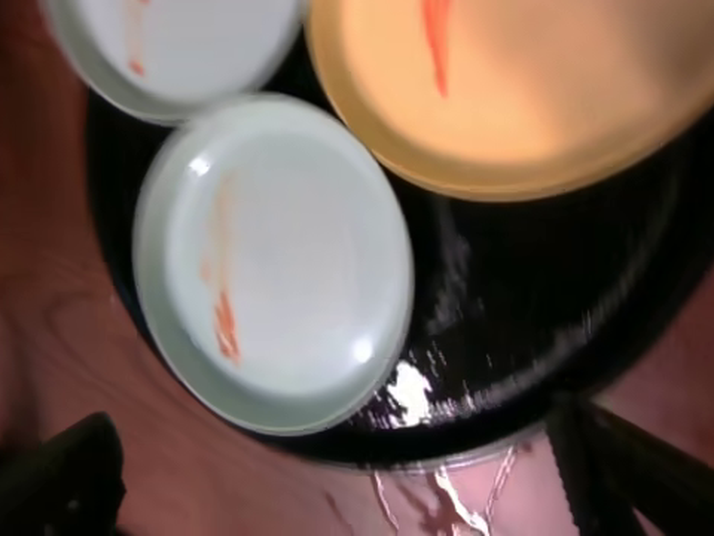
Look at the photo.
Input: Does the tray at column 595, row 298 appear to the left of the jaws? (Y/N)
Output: N
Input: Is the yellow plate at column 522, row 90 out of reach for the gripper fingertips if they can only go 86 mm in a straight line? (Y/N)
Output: Y
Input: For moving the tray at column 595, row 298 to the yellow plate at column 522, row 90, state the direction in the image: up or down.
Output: up
